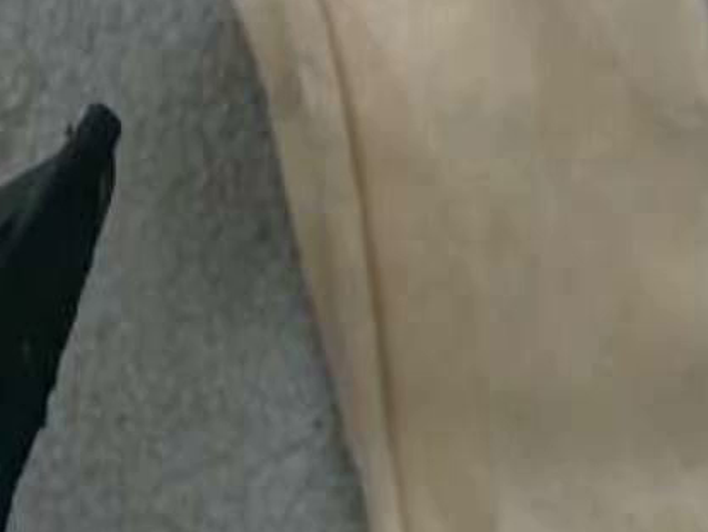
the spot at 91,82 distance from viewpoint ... 162 mm
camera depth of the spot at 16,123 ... 162 mm
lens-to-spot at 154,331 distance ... 162 mm
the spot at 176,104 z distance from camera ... 163 mm
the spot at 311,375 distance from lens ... 162 mm
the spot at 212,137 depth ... 163 mm
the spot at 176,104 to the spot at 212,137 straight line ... 8 mm
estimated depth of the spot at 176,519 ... 162 mm
